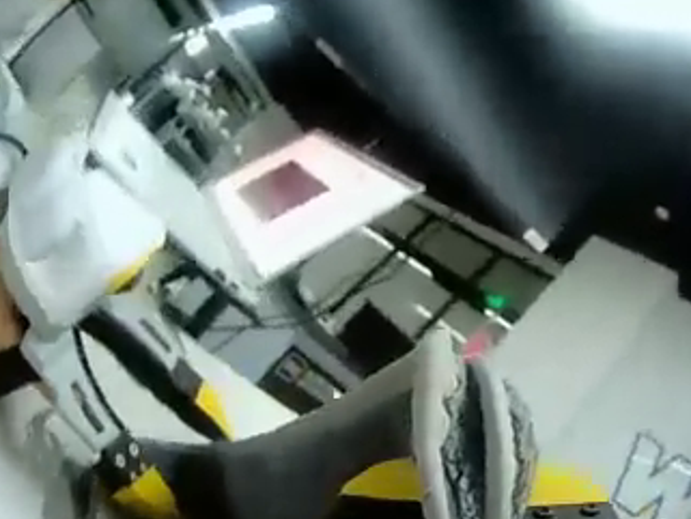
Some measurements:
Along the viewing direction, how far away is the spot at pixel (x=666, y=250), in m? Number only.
2.419

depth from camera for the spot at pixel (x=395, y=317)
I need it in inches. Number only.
159.3

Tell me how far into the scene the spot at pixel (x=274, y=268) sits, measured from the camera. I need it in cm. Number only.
51.6

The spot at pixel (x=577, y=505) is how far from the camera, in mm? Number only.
70

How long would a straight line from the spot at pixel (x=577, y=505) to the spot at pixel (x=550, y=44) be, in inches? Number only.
26.9

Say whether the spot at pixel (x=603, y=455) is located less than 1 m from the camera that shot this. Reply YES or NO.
NO

